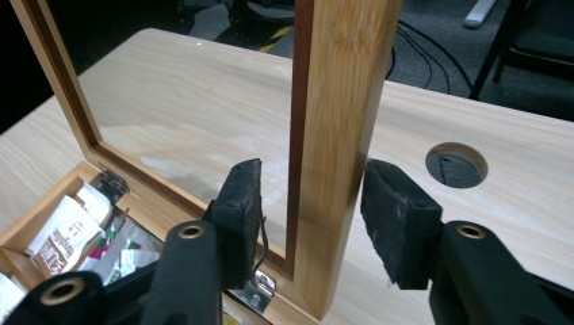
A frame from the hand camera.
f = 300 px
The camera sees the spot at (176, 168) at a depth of 13 in.
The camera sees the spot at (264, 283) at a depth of 6 in.
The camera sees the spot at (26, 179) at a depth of 14 in.
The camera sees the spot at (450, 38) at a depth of 51 in.
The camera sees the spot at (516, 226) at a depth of 9 in.
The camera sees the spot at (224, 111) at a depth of 14 in.
